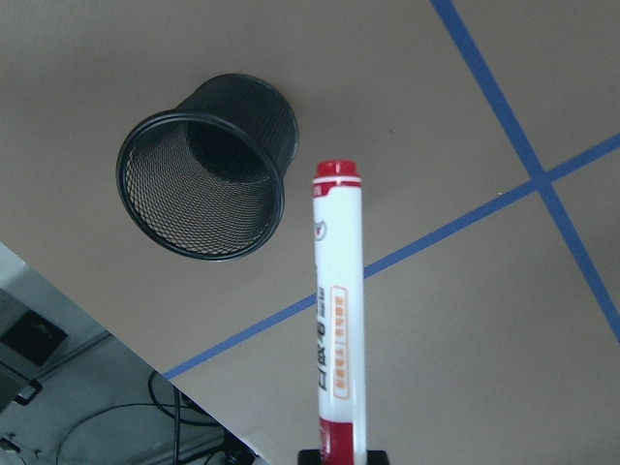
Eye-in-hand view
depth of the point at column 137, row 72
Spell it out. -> thirty-one centimetres
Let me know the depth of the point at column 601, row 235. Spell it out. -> thirty-four centimetres
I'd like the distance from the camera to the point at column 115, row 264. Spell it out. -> forty centimetres
